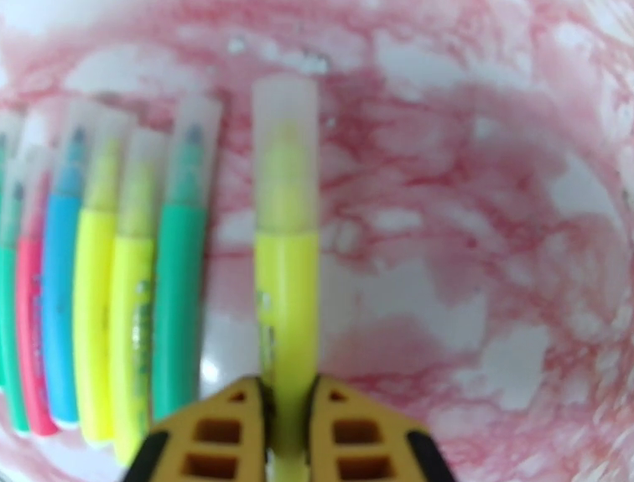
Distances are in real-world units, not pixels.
- What distance is there between point (x=210, y=348) and point (x=195, y=394)?
- 1.9 centimeters
- Using depth, how far is point (x=275, y=389) from point (x=166, y=85)?
- 10.8 centimeters
- Tell me how far into the scene point (x=410, y=240) sits, measured from the camera.
- 12.0 centimeters
- Estimate how far from the lens point (x=64, y=349) is.
- 10.0 centimeters
- How far is point (x=410, y=240) to point (x=64, y=349)?
- 13.4 centimeters
- Camera-to-point (x=53, y=239) range?
- 9.8 centimeters
